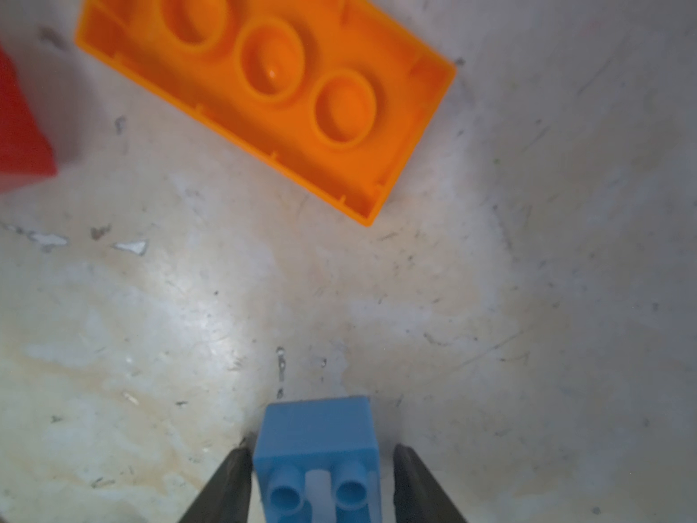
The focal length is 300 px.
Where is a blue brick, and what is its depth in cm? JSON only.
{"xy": [316, 458], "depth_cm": 7.3}
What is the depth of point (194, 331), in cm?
8.5
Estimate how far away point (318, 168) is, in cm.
6.7
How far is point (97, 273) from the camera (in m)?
0.081
